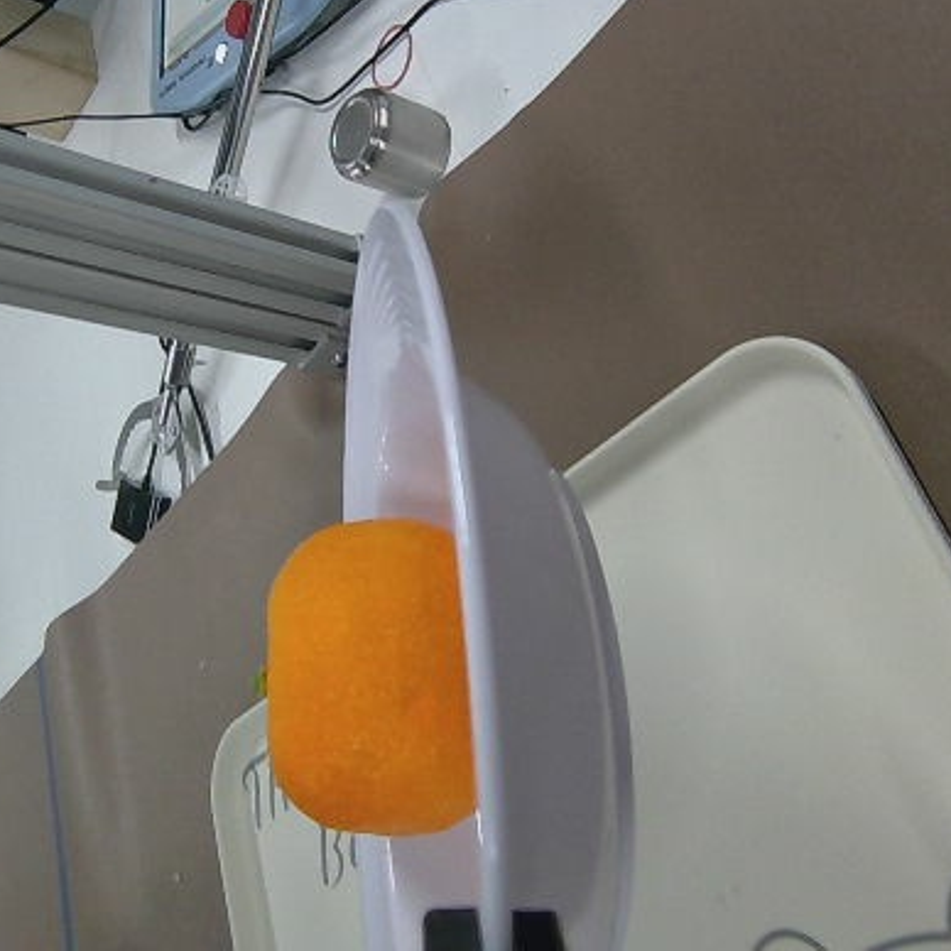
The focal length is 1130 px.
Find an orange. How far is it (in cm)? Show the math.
Location: (368, 675)
Edges: (353, 522), (377, 832)
Size in pixels = √((377 - 353)² + (832 - 522)²) = 311 px
True size ≈ 5.6 cm
Distance = focal length · true size / size in pixels = 1130 · 5.6 / 311 = 20.3 cm
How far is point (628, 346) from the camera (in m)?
0.411
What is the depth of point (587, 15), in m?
0.609
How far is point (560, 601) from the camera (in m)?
0.163
